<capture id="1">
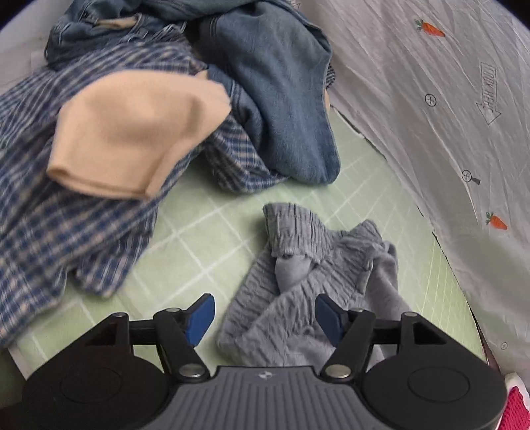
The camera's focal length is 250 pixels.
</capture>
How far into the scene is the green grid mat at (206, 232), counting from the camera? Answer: approx. 20.7 centimeters
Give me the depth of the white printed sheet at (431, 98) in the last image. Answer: approx. 38.3 centimeters
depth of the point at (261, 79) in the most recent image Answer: approx. 22.3 centimeters
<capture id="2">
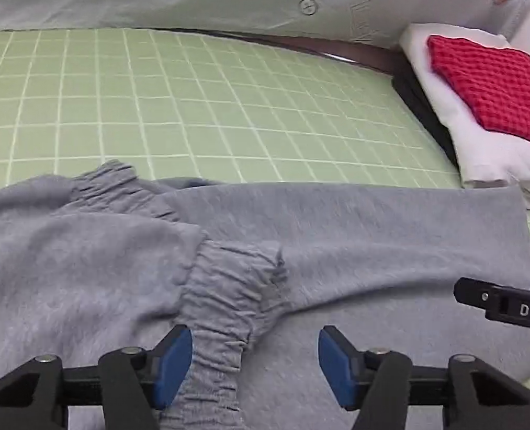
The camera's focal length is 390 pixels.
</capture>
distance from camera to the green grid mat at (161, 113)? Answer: approx. 35.9 centimeters
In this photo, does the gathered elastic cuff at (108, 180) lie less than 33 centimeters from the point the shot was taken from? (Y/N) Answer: Y
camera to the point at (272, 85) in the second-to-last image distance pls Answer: approx. 22.9 centimeters
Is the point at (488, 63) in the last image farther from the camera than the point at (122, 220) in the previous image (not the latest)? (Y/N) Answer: Y
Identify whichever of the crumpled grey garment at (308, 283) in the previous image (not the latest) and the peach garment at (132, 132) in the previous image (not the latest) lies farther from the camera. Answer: the crumpled grey garment
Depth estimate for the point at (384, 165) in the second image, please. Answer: approx. 44.0 centimeters
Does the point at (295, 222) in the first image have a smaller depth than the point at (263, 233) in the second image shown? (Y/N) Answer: Y
